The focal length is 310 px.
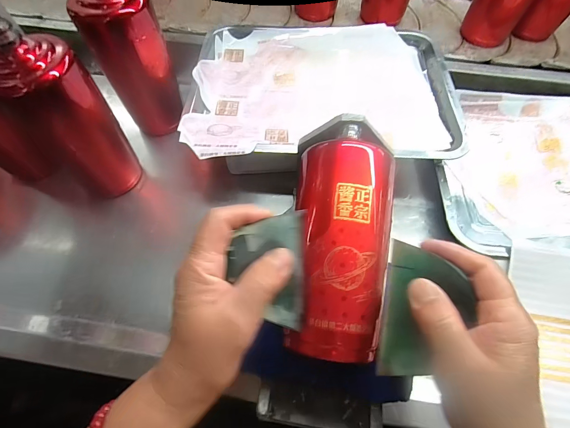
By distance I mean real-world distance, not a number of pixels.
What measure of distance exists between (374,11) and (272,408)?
615mm

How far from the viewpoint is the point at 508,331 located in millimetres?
175

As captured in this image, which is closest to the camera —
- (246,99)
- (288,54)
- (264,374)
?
(264,374)

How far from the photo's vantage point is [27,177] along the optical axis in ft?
1.381

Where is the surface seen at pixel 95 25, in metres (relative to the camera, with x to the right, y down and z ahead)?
(-0.203, -0.202, 0.327)

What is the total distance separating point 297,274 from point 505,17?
55.6cm

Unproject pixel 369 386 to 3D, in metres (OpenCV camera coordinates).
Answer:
(0.070, 0.143, 0.254)

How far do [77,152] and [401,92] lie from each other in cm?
41.5

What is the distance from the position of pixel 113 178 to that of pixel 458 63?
21.48 inches

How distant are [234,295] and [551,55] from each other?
649mm

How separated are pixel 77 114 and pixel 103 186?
99mm

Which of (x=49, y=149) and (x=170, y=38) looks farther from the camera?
(x=170, y=38)

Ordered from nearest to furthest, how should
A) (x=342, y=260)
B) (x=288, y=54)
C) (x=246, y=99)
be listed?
(x=342, y=260)
(x=246, y=99)
(x=288, y=54)

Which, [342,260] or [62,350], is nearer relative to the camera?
[342,260]

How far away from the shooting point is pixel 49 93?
0.282m

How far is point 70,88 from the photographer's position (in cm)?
29.2

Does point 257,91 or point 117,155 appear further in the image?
point 257,91

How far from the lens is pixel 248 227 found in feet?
0.700

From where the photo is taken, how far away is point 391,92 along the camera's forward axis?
1.411ft

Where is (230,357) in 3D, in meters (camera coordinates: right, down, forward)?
(-0.033, 0.087, 0.186)

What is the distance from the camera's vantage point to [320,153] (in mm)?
269

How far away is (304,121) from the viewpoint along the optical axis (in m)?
0.397

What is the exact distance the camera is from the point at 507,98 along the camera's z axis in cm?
46.0
